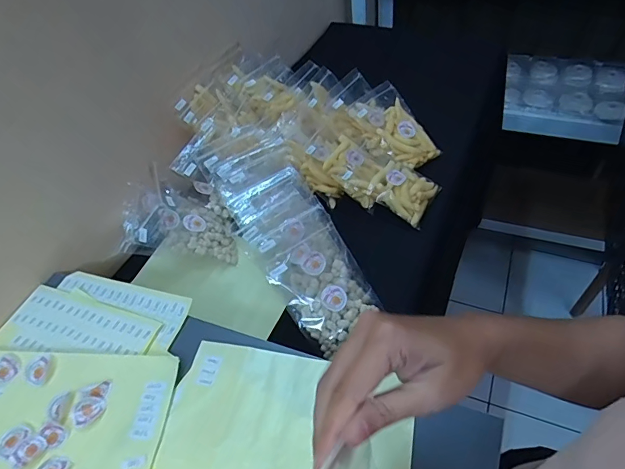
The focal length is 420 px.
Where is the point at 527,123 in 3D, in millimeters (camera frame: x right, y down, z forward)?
(600, -309, 1136)

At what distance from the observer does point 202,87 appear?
2.141ft

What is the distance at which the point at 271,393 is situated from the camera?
0.381 m

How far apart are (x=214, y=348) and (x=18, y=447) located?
0.176m

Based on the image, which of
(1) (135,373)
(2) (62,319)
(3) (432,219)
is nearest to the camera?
(1) (135,373)

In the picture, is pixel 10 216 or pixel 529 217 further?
pixel 529 217

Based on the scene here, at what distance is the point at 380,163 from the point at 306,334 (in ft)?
0.992

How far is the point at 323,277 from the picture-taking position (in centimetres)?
50.5

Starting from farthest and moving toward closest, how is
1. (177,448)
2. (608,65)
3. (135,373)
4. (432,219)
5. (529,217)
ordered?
(529,217)
(608,65)
(432,219)
(135,373)
(177,448)

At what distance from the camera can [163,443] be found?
0.374 meters

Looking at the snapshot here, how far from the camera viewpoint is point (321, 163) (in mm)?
616

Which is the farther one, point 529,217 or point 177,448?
point 529,217

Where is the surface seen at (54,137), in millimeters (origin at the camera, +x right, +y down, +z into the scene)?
(-288, -109, 505)

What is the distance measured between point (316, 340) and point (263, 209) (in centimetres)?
16.9

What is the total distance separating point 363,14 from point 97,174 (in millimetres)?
828

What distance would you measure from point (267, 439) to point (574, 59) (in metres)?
1.290

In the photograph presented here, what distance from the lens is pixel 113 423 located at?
0.391m

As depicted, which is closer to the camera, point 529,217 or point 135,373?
point 135,373

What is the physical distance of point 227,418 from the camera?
37.4 centimetres

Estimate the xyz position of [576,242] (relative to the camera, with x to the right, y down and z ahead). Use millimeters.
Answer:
(901, 26, 1378)

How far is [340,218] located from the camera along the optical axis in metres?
0.631

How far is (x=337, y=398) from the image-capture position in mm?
214

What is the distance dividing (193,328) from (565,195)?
1322 mm
